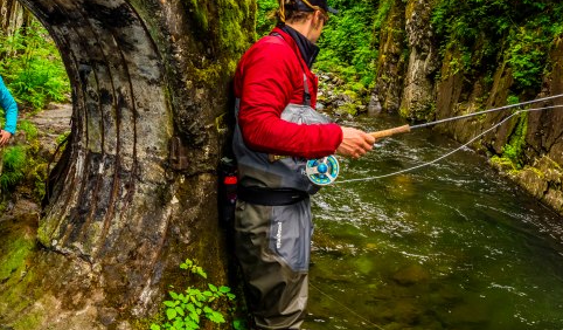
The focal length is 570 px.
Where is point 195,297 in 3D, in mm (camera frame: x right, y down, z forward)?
(-577, 876, 3888)

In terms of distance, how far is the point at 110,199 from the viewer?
4.05m

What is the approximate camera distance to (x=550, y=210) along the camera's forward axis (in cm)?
1011

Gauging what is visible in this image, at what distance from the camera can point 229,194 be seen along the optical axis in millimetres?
3860

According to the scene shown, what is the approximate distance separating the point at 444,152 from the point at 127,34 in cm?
1068

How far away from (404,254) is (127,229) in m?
5.03

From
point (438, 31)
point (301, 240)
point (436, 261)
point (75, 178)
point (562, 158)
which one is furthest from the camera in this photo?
point (438, 31)

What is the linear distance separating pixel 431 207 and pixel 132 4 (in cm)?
751

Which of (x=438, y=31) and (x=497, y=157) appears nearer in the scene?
(x=497, y=157)

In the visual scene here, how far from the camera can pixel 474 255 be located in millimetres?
8258

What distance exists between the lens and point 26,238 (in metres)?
4.95

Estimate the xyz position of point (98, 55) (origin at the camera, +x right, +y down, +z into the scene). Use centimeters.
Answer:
(-126, -75, 385)

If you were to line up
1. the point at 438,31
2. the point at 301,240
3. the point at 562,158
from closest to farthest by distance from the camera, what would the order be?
the point at 301,240
the point at 562,158
the point at 438,31

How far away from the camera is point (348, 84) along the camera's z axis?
67.4 feet

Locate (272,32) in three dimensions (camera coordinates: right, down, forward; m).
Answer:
(-0.06, -0.87, 3.68)

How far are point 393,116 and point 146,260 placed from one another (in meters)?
15.0

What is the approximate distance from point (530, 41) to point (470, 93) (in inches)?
104

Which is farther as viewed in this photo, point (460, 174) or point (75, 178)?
point (460, 174)

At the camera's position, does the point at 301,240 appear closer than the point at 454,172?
Yes

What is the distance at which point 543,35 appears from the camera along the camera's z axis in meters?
12.4

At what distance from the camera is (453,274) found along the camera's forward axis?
25.1ft

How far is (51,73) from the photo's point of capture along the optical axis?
486 inches

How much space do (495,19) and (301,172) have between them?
12219 mm
